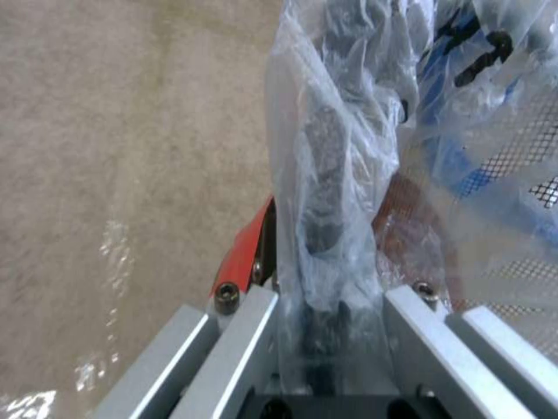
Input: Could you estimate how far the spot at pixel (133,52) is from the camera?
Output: 0.565 m
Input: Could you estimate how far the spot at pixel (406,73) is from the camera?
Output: 0.108 m
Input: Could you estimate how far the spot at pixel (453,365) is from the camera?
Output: 0.061 m
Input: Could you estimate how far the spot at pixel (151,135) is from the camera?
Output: 0.505 m
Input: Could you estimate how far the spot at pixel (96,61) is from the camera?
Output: 0.522 m
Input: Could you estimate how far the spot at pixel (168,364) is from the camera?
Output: 0.066 m
